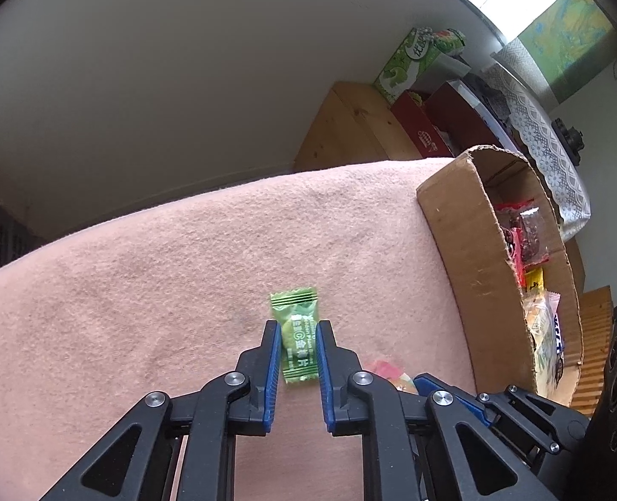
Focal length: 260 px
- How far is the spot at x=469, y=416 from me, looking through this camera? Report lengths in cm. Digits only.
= 5.5
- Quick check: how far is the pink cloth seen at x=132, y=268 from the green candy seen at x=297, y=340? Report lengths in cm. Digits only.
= 9.2
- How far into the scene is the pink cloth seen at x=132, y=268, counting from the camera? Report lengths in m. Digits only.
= 0.111
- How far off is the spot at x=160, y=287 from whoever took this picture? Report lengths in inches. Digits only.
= 4.5
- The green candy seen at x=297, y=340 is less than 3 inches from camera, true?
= no
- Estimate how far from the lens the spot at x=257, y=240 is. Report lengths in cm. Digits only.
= 13.9
